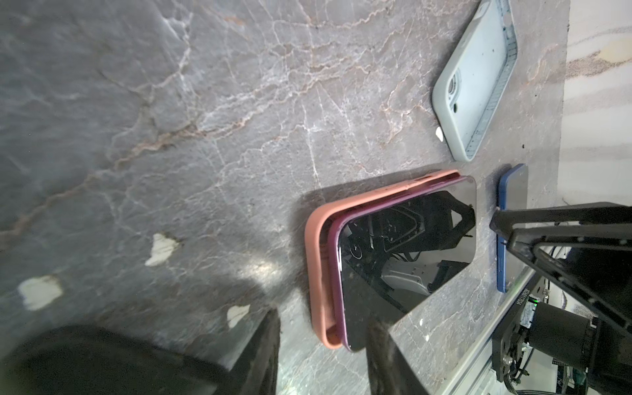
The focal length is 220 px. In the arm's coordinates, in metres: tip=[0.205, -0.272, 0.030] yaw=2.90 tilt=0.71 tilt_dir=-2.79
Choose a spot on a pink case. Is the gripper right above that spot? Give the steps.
Pink case: at (316, 260)
Where the gripper would land: (295, 297)
Offset right in the image ≈ 0.007 m
Offset up in the image ≈ 0.019 m
Image right, in the arm's axes = (cos(yaw), sin(yaw)) = (cos(2.90), sin(2.90)) = (-0.971, 0.239)
Image up, in the arm's axes = (-sin(yaw), cos(yaw)) = (-0.239, -0.971)
Move = offset right · image right + offset up · image up = 0.007 · (-0.971, 0.239) + 0.019 · (-0.239, -0.971) = (-0.011, -0.017) m
Goal = tip + move = (0.205, -0.272) + (-0.011, -0.017) = (0.194, -0.289) m
Length of the move = √((-0.011)² + (-0.017)²) = 0.02025 m
Lined up (within 0.02 m)? 0.02025 ≥ 0.02, so no
